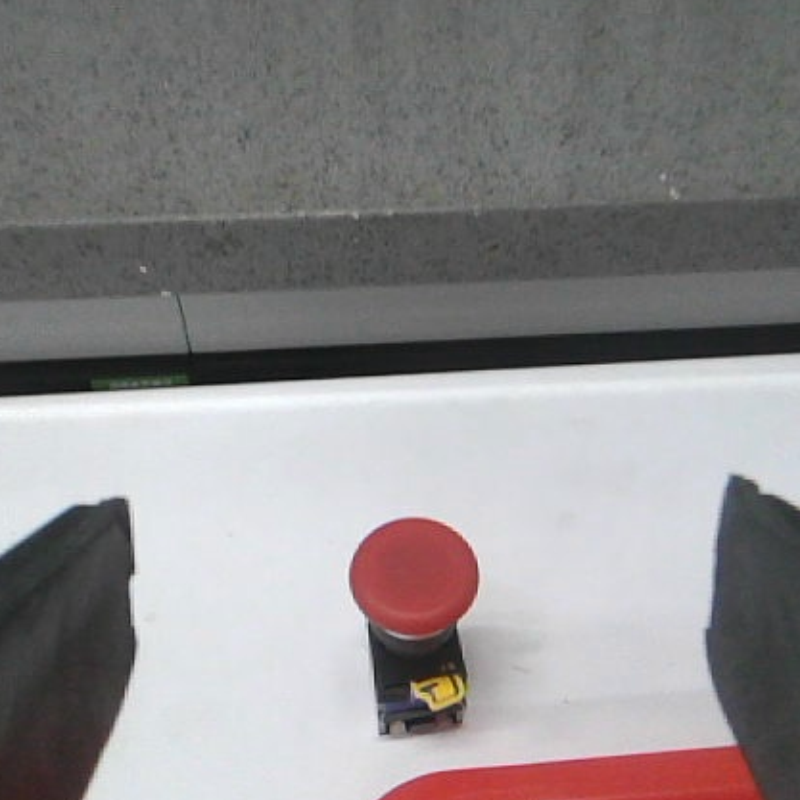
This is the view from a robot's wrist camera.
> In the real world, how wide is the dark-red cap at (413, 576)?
About 3.8 cm.
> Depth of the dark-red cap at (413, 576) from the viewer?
About 27.5 cm.
